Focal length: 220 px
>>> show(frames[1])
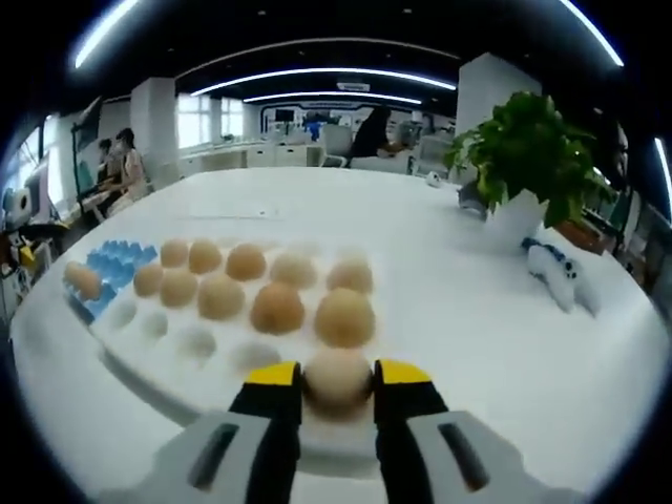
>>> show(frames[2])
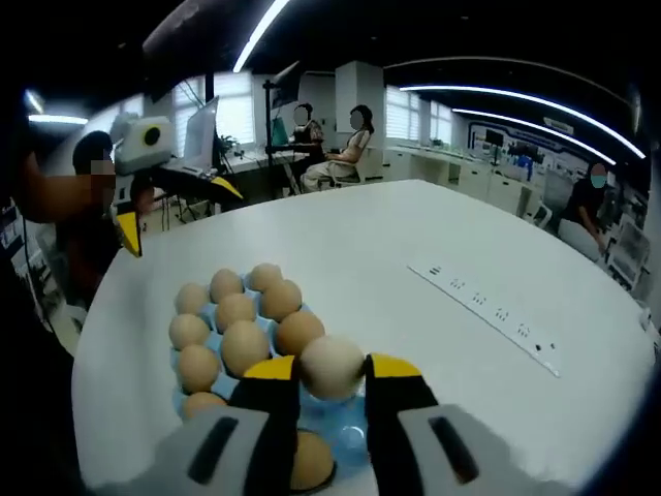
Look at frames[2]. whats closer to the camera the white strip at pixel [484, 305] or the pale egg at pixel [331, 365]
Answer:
The pale egg
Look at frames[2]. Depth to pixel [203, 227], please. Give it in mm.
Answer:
~471 mm
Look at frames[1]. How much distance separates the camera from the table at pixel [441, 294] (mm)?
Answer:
~234 mm
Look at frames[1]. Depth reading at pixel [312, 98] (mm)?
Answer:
~4606 mm
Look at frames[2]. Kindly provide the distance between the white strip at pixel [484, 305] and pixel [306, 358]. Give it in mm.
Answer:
~257 mm
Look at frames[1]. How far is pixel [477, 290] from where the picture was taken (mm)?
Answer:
~241 mm
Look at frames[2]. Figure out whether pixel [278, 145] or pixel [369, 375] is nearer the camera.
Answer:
Pixel [369, 375]
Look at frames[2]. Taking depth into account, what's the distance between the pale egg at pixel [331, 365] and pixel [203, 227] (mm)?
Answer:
~507 mm
